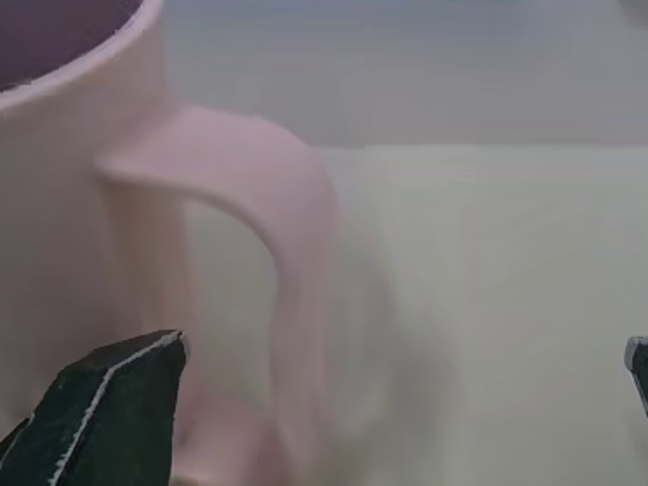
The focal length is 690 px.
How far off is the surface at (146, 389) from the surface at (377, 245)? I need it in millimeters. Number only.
122
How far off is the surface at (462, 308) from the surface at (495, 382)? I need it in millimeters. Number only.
26
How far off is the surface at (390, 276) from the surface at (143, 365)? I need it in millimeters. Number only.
112
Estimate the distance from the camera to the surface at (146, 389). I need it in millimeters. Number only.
85
